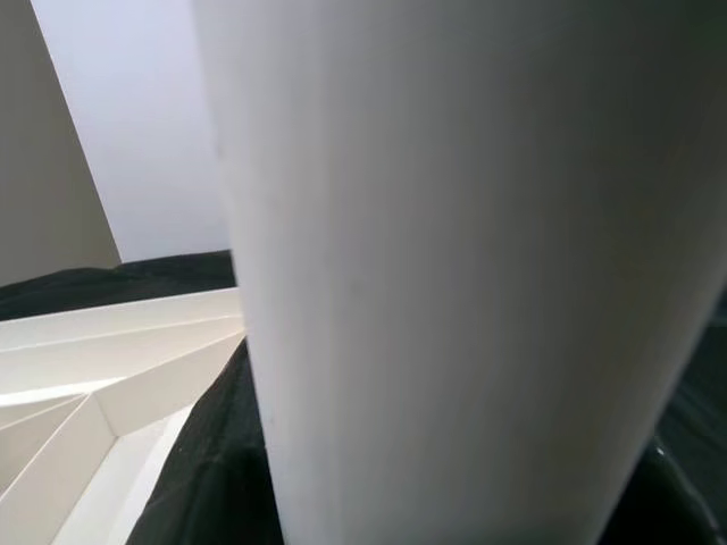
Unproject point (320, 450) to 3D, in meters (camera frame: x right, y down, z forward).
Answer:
(-0.006, 0.024, 0.059)

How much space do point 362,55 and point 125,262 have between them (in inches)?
25.48

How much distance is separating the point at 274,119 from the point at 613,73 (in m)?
0.030

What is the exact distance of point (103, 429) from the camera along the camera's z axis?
0.903ft

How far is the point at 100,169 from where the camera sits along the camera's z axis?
57.1cm

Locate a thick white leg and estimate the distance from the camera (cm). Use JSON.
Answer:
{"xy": [453, 260], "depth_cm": 4.5}

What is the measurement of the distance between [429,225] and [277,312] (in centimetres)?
2.2

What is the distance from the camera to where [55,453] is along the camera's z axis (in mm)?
238

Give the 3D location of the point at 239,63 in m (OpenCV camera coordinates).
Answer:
(-0.012, -0.020, 0.044)

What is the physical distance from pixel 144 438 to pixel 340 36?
0.308 meters

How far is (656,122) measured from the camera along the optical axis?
4.0 cm

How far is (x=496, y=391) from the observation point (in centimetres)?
5.1

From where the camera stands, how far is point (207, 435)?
6.4 centimetres

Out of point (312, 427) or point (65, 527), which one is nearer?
point (312, 427)

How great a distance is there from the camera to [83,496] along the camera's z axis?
0.821 feet

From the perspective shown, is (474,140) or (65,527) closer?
(474,140)

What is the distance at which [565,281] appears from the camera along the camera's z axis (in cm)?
4.6
